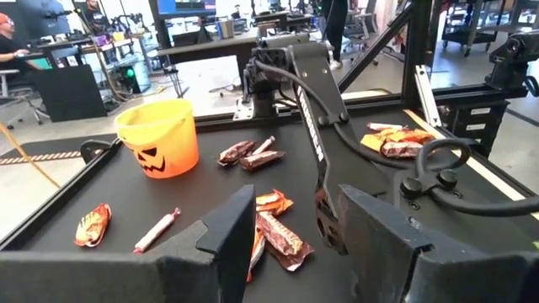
If the length of the orange-red packet at (94, 221) is found by multiplying the length of the orange bucket at (154, 124) by some factor, would a factor bigger than 1 be wrong? -> Yes.
From one position equally far from both, which of the orange bucket at (154, 124) or the orange-red packet at (94, 221) would only fit entirely in the frame at a wider zoom? -> The orange bucket.
Would shifting the orange-red packet at (94, 221) a little to the left in the picture bring it closer to the brown-red candy bar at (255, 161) there? -> No.
Suppose the picture is mirrored left-to-right. Is the orange-red packet at (94, 221) then to the right or left of the brown-red candy bar? -> Right.
If y counts upward from the bottom of the image, does max(y of the brown-red candy bar, y of the orange-red packet at (94, 221)) equal the y of the brown-red candy bar? -> Yes.
To look directly at the orange bucket at (154, 124), should a person sharing the camera's viewpoint turn left or right? -> Left.
